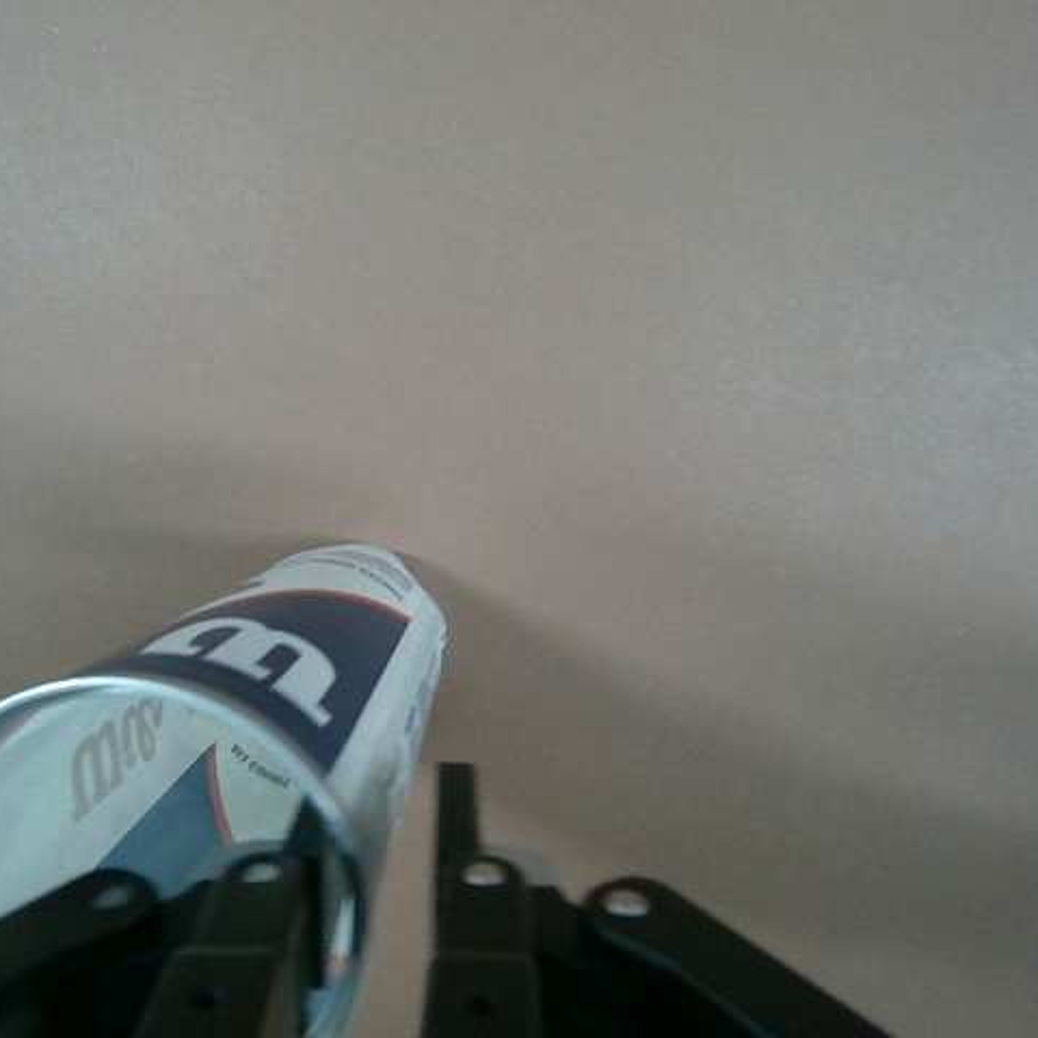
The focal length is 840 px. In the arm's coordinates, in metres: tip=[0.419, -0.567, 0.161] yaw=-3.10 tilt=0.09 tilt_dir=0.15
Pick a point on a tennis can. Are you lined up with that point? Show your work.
Tennis can: at (169, 790)
Going straight down, the gripper lands at: (393, 845)
Offset right in the image ≈ -0.064 m
Offset up in the image ≈ -0.007 m (measured parallel to the ground, though from here the point appears above the landing spot)
Image right, in the arm's axes = (cos(yaw), sin(yaw)) = (cos(-3.10), sin(-3.10)) = (-0.999, -0.042)
Image up, in the arm's axes = (-sin(yaw), cos(yaw)) = (0.042, -0.999)
Move = offset right × image right + offset up × image up = -0.064 × (-0.999, -0.042) + (-0.007) × (0.042, -0.999) = (0.064, 0.010) m
Target = tip + move = (0.419, -0.567) + (0.064, 0.010) = (0.483, -0.557) m
Length of the move = √(0.064² + 0.010²) = 0.065 m
Lined up (within 0.02 m)? 0.065 ≥ 0.02, so no
